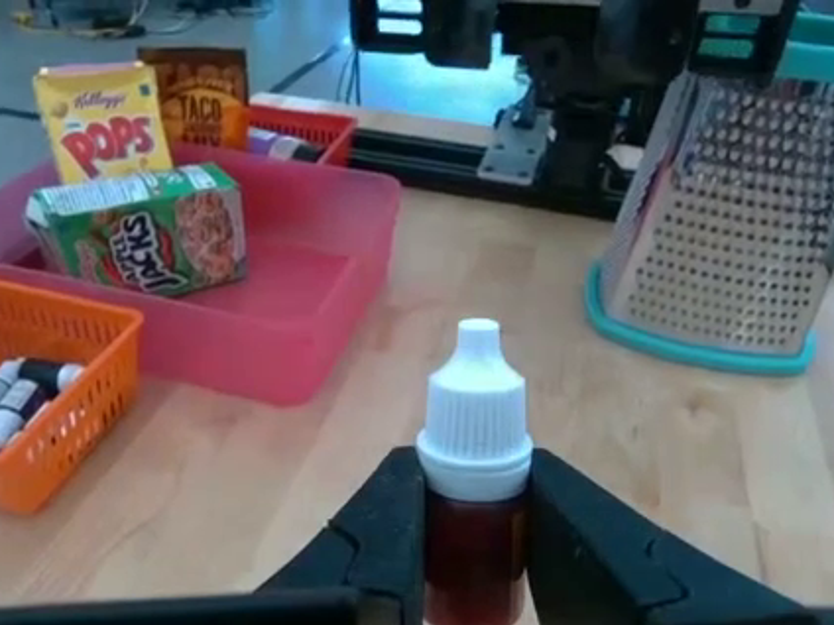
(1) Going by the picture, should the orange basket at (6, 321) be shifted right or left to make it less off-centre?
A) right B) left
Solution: A
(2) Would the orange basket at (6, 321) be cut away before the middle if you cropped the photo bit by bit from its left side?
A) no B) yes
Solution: B
